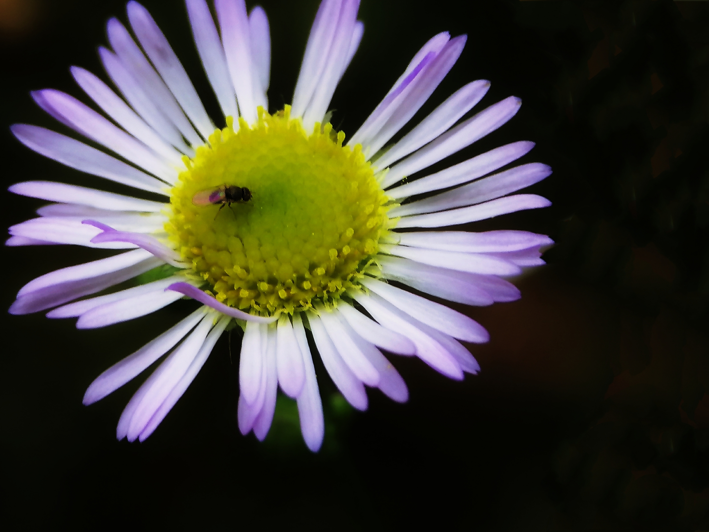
How far off is the small fly at (x=222, y=196) from the purple-tipped petal at (x=474, y=240), in inches?
0.5 in
For this image, determine the depth of the disc floret at (x=281, y=214).
1. 0.5 in
2. 1.8 in
3. 1.0 in
2
The disc floret at (x=281, y=214) — how wide is it in reality, in inches?
0.4 in
